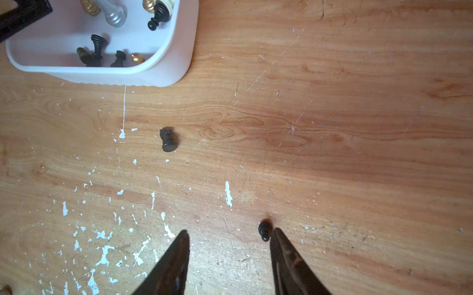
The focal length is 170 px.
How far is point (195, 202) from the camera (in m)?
0.208
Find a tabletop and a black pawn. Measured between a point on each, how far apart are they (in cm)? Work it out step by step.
Tabletop: pixel (332, 127), depth ~ 18.4 cm
Black pawn: pixel (264, 230), depth ~ 17.8 cm
Difference in the image plane ~ 12.8 cm
Depth difference = 18.4 - 17.8 = 0.6 cm
Straight-line distance = sqrt(difference in the image plane**2 + depth difference**2) = sqrt(12.8**2 + 0.6**2) = 12.8 cm
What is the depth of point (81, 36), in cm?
27.4
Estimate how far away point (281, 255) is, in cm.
8.0
